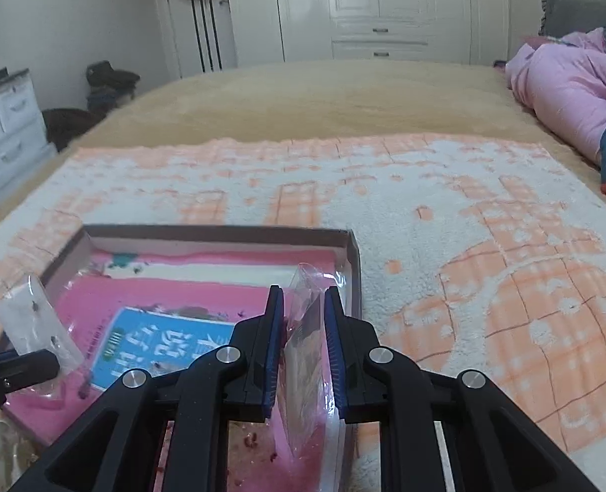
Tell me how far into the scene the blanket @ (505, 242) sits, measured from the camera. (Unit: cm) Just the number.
25.8
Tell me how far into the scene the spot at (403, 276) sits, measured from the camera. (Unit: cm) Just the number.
24.6
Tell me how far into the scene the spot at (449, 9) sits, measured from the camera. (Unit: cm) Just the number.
167.9
